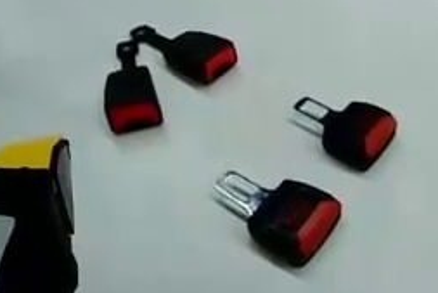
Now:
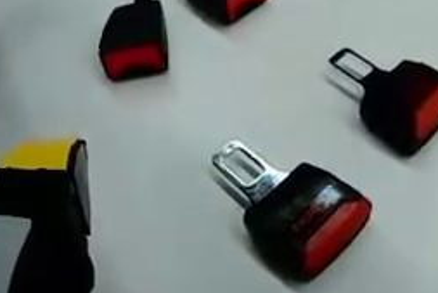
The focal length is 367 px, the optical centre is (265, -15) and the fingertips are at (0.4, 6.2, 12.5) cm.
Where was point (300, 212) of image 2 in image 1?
[289, 213]
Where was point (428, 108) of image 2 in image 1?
[374, 135]
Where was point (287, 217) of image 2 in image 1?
[280, 218]
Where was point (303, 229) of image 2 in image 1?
[294, 224]
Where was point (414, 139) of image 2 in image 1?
[366, 159]
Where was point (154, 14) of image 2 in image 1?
[145, 78]
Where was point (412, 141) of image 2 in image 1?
[365, 160]
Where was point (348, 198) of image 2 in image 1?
[324, 200]
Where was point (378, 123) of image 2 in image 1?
[337, 150]
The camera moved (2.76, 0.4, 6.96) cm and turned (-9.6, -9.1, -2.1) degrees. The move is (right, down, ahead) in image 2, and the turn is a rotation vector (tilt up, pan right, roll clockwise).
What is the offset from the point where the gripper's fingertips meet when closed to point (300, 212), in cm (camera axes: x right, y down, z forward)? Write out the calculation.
In image 1: (289, 213)
Lens distortion: too large to triangulate
Depth by eye: about 14.4 cm
Right of the camera: about 1.6 cm
Down from the camera: about 10.4 cm
From the fingertips = (right, down, depth) - fingertips = (1.6, 10.4, 14.4) - (0.4, 6.2, 12.5) = (1.2, 4.2, 1.9) cm
Between the fingers? no
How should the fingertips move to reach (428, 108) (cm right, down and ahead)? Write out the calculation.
In image 1: (374, 135)
Lens distortion: too large to triangulate
Depth by eye: about 18.7 cm
Right of the camera: about 9.3 cm
Down from the camera: about 7.0 cm
From the fingertips = (right, down, depth) - fingertips = (9.3, 7.0, 18.7) - (0.4, 6.2, 12.5) = (8.9, 0.8, 6.2) cm
Between the fingers? no
